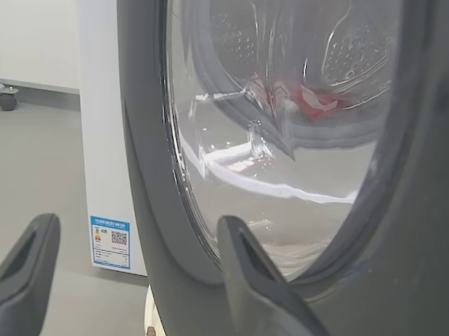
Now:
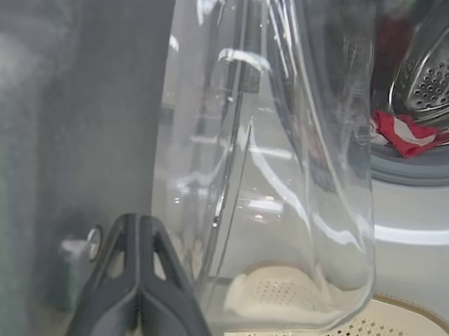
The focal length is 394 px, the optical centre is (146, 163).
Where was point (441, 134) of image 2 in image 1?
[343, 100]
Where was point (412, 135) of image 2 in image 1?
[317, 101]
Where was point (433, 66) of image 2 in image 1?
[339, 41]
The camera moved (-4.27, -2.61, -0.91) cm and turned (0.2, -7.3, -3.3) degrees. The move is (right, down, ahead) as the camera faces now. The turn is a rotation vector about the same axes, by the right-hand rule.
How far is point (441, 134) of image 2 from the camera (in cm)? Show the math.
Match in image 1: (343, 100)
Lens distortion: too large to triangulate
Depth ≈ 49.3 cm
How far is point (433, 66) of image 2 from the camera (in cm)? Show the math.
Match in image 1: (339, 41)
Lens distortion: too large to triangulate
Depth ≈ 61.5 cm
